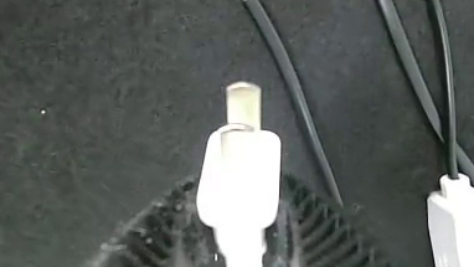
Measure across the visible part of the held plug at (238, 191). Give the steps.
Physical span ≈ 1.7 cm
Opposite edges: (199, 187), (280, 197)
Span in pixels = √((280 − 199)² + (197 − 187)²) = 82 px
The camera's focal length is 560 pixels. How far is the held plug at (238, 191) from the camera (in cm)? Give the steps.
Distance from the camera = focal length × physical span / span in pixels = 560 × 1.7 / 82 = 11.6 cm
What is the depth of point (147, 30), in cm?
18.1
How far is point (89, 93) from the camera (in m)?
0.18
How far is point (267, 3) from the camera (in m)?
0.19
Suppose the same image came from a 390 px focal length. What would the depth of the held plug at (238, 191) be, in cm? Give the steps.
Distance from the camera = focal length × physical span / span in pixels = 390 × 1.7 / 82 = 8.1 cm
